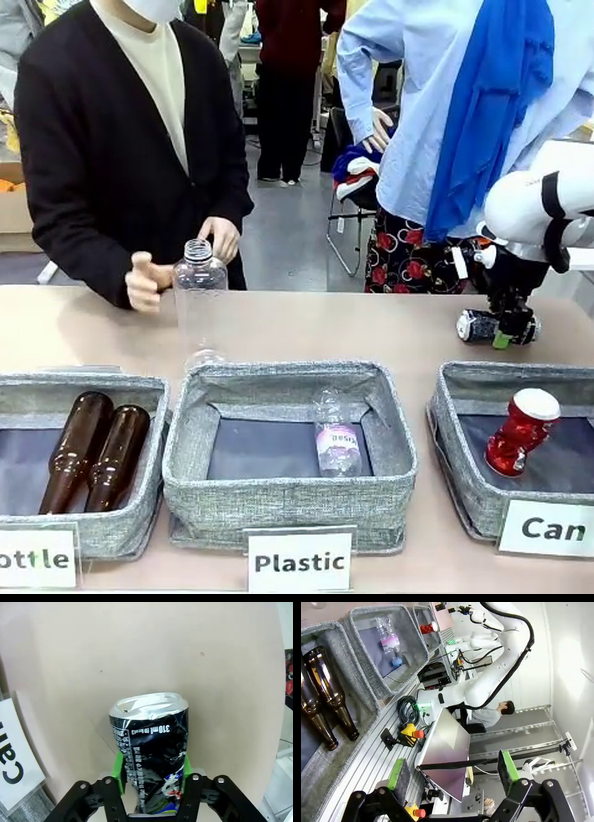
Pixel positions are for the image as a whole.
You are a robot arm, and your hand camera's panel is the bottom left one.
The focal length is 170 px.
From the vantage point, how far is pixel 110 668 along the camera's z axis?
135 mm

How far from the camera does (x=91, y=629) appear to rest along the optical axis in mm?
124

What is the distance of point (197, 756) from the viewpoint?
0.159 metres

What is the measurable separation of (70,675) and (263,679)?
0.593 ft

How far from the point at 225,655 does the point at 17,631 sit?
0.212 meters

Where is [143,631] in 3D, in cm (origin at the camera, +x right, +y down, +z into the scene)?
(-0.2, -6.8, 12.3)

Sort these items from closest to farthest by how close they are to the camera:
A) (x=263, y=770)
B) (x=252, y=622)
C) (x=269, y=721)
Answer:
(x=252, y=622) < (x=269, y=721) < (x=263, y=770)

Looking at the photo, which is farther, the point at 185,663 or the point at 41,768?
the point at 41,768

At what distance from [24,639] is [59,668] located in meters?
0.059

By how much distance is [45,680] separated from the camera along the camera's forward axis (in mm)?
141

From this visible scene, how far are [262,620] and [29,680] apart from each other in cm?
23.8

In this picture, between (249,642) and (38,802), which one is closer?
(249,642)

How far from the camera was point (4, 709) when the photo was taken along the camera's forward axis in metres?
0.132

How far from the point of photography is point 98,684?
0.140 metres

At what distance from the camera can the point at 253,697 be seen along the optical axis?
5.34 inches

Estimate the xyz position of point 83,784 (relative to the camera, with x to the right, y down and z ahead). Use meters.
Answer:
(-0.041, 0.045, 0.095)

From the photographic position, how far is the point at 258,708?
138mm
